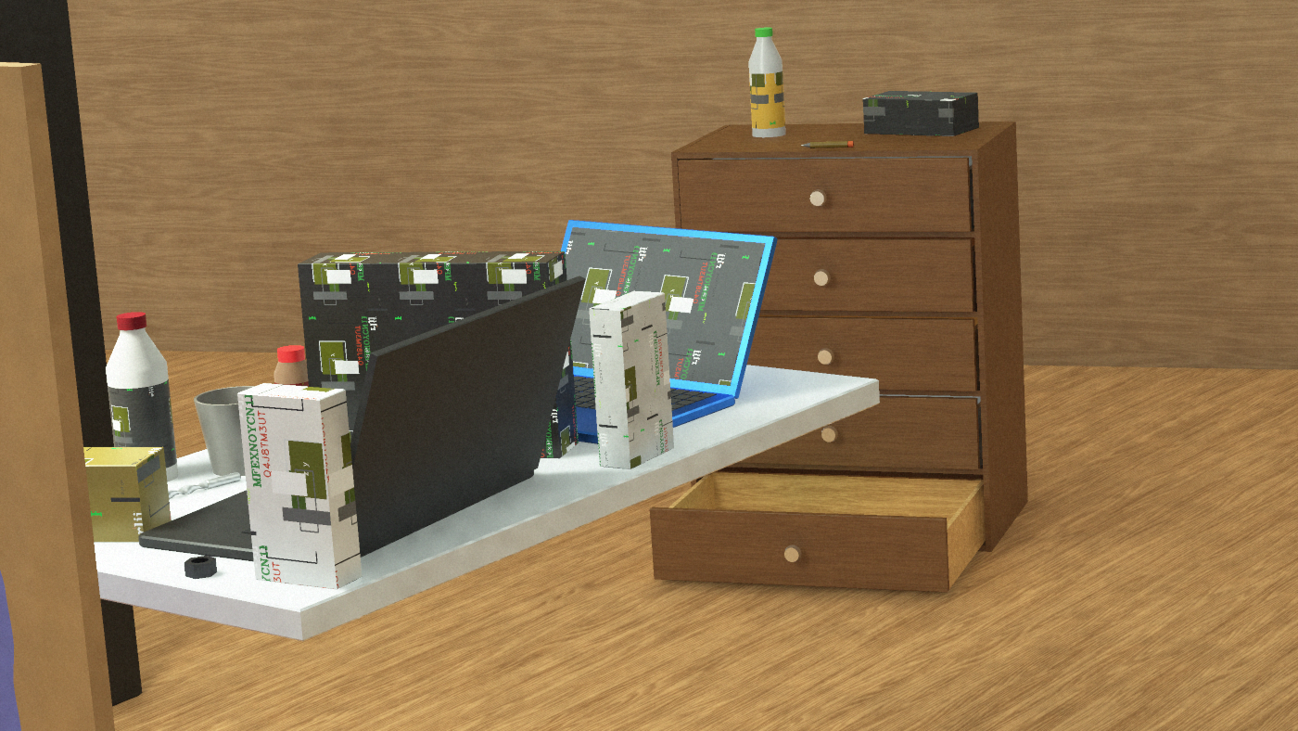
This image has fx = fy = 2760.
[request] What's the z-distance of the laptop located at (430, 426) from the camera? Tell me briefly.
[reply] Depth: 2.59 m.
[request] how far away is the box located at (631, 378) from the camera in this shot
Tell me briefly.
[reply] 2.82 m.
[request] Longest side of the box located at (631, 378) — how long? Tell me briefly.
[reply] Roughly 0.18 m.
[request] how far is it the box located at (631, 378) to the nut located at (200, 567)
Answer in a sentence.
[reply] It comes to 0.51 m.
